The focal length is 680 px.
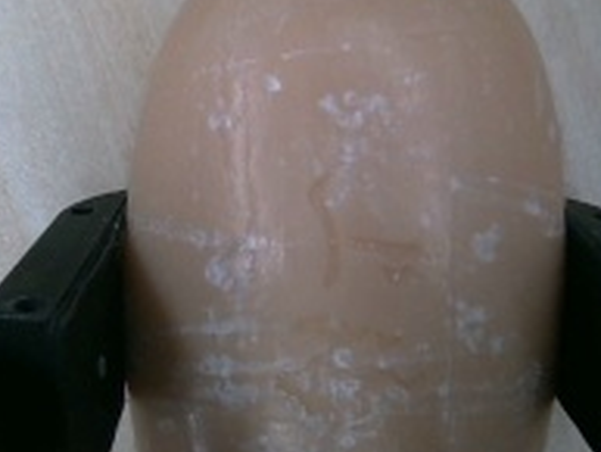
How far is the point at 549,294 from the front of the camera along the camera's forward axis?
0.269 feet

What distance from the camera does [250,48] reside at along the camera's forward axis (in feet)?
0.24

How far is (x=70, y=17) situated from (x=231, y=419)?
0.223 feet

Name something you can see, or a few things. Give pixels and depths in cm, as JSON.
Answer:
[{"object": "beige soap bar", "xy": [344, 235], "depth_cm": 7.1}]

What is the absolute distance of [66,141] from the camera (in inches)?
4.17

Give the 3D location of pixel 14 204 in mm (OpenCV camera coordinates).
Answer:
(-46, -4, 106)

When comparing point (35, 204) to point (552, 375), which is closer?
point (552, 375)

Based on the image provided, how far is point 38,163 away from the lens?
0.11m

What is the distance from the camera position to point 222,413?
0.07m

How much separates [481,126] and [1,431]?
0.06m

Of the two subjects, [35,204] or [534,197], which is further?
[35,204]

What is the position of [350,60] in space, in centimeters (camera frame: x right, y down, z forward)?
(0.5, -1.8, 7.2)

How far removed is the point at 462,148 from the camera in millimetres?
73

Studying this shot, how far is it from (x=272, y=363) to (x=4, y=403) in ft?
0.09

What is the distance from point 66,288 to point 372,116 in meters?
0.04

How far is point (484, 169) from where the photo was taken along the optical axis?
2.93 inches

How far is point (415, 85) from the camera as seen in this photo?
0.07 m
